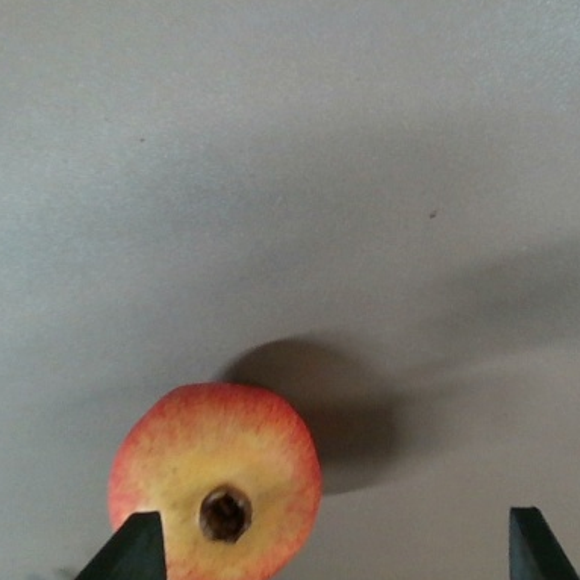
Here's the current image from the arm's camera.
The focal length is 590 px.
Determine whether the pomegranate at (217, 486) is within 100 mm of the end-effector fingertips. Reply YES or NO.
YES
